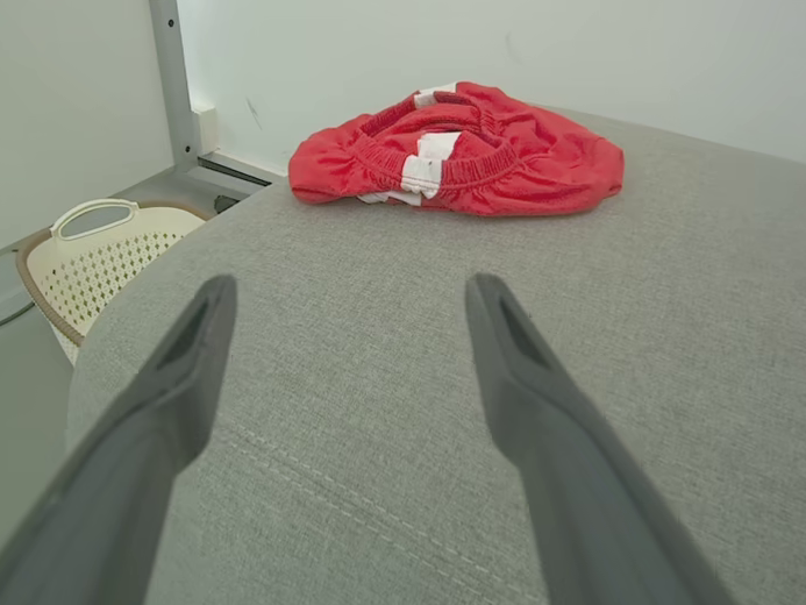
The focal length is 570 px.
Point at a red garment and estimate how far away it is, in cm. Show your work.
Position in the image: (526, 166)
Edges: (311, 137), (623, 158)
Size in the image = √((623 - 311)² + (158 - 137)²) = 313 px
Actual size ≈ 22.2 cm
Depth = focal length × actual size / size in the image = 570 × 22.2 / 313 = 40.4 cm
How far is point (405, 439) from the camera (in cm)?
24.8
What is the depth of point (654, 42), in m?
0.641
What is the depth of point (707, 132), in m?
0.648
